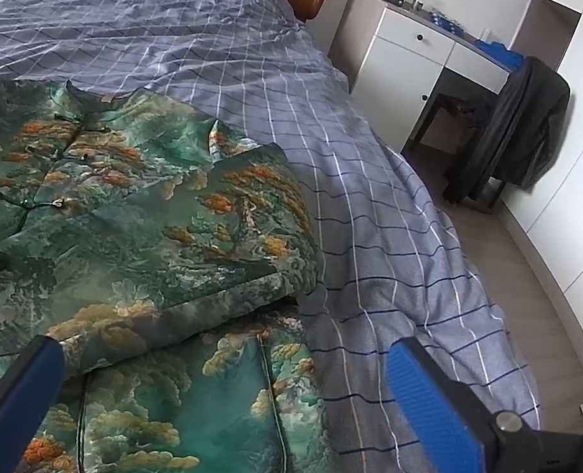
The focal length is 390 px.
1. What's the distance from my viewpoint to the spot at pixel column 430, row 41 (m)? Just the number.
1.578
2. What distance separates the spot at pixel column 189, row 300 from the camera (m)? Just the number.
0.293
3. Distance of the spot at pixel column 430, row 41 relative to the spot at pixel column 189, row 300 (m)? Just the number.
1.757
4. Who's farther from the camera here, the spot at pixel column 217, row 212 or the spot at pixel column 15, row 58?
spot at pixel column 15, row 58
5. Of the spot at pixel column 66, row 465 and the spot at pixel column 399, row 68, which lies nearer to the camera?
spot at pixel column 66, row 465
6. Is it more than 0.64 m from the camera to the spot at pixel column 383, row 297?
no
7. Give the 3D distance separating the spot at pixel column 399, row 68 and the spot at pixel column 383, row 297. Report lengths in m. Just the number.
1.533
